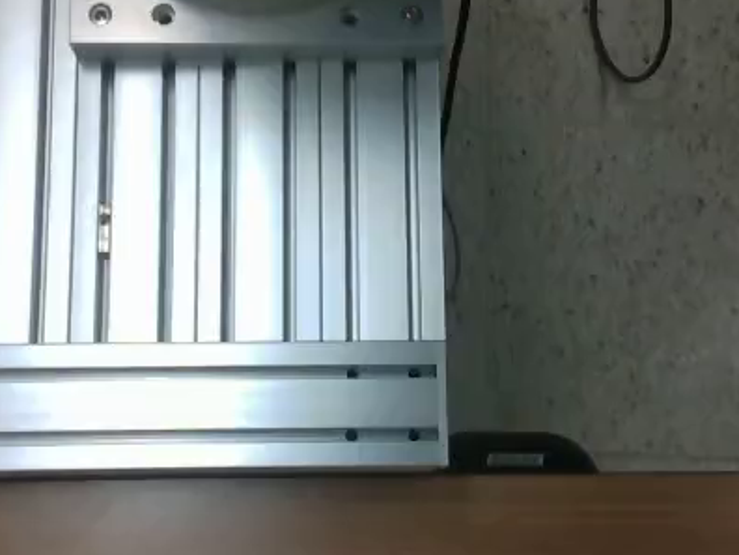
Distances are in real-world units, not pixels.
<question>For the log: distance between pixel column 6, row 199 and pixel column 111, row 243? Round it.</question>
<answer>about 2 inches</answer>
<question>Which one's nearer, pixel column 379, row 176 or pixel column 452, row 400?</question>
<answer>pixel column 379, row 176</answer>
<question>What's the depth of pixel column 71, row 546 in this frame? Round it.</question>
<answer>about 23 inches</answer>
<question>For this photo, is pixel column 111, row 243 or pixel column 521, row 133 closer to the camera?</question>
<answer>pixel column 111, row 243</answer>
